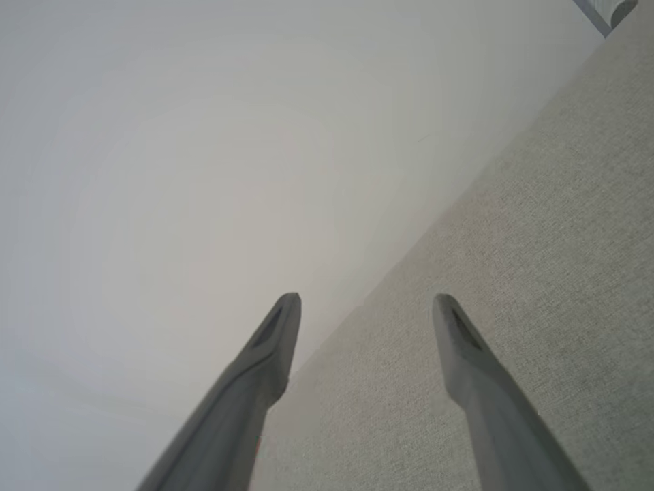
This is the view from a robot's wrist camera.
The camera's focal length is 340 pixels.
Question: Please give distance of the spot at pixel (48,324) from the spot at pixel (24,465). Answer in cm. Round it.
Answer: 36cm

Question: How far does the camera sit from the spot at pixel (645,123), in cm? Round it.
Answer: 18cm

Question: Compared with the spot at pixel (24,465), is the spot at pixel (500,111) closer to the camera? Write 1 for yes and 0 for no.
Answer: 1

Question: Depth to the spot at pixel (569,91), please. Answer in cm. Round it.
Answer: 28cm

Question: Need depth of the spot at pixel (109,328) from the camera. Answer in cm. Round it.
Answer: 74cm

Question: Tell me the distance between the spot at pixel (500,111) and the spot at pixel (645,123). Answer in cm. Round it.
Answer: 32cm

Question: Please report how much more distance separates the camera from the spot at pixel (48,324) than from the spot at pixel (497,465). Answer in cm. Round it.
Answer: 68cm

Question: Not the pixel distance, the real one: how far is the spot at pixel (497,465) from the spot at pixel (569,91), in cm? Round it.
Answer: 34cm

